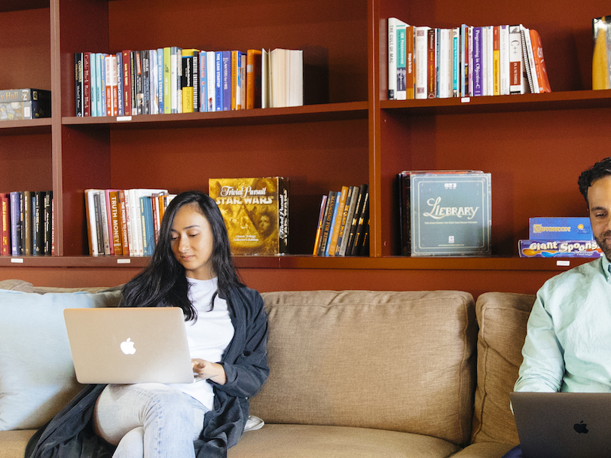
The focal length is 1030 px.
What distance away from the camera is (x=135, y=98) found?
3.55 m

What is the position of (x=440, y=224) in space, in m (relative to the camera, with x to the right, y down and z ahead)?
(0.41, -0.01, 3.14)

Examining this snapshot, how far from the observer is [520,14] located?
10.9 ft

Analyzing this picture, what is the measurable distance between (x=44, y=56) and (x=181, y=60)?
29.5 inches

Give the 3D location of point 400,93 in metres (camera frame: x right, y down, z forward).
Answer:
(0.29, -0.42, 3.20)

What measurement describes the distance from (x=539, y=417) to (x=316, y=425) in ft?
3.00

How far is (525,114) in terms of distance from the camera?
333 centimetres

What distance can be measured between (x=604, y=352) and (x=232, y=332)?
985mm

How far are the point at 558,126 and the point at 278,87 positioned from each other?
906 mm

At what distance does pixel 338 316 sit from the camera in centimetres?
290

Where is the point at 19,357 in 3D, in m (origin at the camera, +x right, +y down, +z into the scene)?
(-0.78, 0.35, 2.80)

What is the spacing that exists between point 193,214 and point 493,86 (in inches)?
39.0

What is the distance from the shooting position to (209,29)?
3.72 meters

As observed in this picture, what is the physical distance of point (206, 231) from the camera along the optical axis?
9.32ft

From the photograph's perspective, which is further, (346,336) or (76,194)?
(76,194)

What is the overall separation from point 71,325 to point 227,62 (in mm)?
1275

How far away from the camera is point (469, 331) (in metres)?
2.80

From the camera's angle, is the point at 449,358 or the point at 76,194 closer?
the point at 449,358

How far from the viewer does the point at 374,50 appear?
10.4 ft

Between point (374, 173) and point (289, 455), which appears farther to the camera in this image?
point (374, 173)

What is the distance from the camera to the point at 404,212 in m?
3.23
